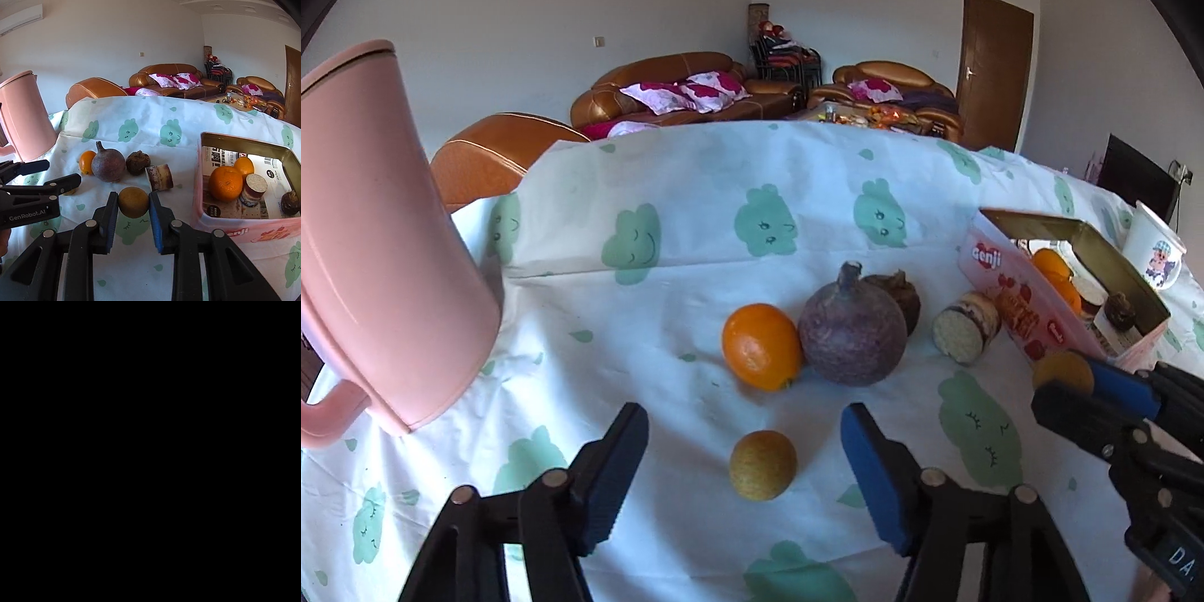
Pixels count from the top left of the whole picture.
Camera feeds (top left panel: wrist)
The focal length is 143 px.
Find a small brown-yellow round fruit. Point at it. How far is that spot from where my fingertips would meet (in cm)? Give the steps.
Where the fingertips would meet: at (133, 198), depth ~ 12.9 cm
Small brown-yellow round fruit: at (133, 202), depth ~ 10.8 cm
Forward = object depth - fingertip depth = 10.8 - 12.9 = -2.1 cm
Right of the fingertips ~ 0.0 cm
Down from the fingertips ~ -0.3 cm
Total distance = sqrt(forward**2 + right**2 + down**2) = sqrt((-2.1)**2 + 0.0**2 + (-0.3)**2) = 2.1 cm
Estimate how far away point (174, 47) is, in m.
2.502
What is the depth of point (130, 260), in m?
0.116
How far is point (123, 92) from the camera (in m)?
1.136
